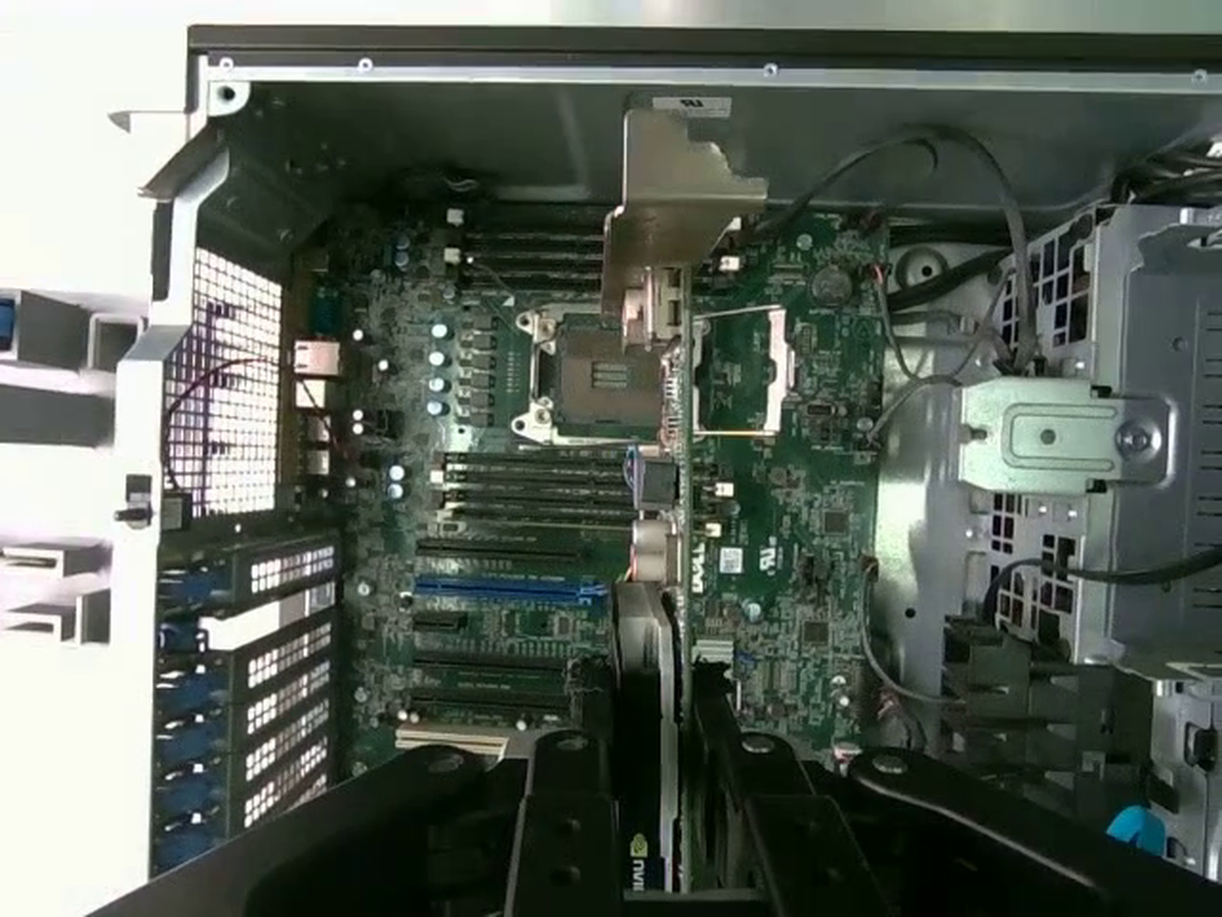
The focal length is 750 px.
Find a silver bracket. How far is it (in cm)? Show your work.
Pixel: (1033, 434)
Edge pixels: (961, 433), (1167, 439)
Size in pixels = sqrt((1167 - 961)^2 + (439 - 433)^2) = 206 px
Real size: about 8.7 cm
Distance = focal length * real size / size in pixels = 750 * 8.7 / 206 = 31.7 cm
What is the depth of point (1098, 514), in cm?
31.3
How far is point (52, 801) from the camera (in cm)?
43.9
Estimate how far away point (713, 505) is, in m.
0.392
